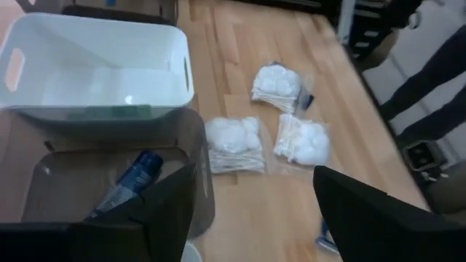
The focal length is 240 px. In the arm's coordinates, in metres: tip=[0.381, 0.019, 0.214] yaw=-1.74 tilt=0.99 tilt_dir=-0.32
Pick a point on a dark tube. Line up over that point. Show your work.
Dark tube: at (134, 177)
Going straight down, the gripper lands at: (205, 251)
Error right in the image ≈ -0.089 m
Error up in the image ≈ 0.066 m
Image right, in the arm's axes = (cos(yaw), sin(yaw)) = (cos(-1.74), sin(-1.74)) = (-0.168, -0.986)
Image up, in the arm's axes = (-sin(yaw), cos(yaw)) = (0.986, -0.168)
Move = error right · image right + error up · image up = -0.089 · (-0.168, -0.986) + 0.066 · (0.986, -0.168) = (0.080, 0.077) m
Target = tip + move = (0.381, 0.019) + (0.080, 0.077) = (0.461, 0.096) m
Distance to move = √(0.080² + 0.077²) = 0.111 m
Lined up before the move (within 0.02 m)? 0.111 ≥ 0.02, so no
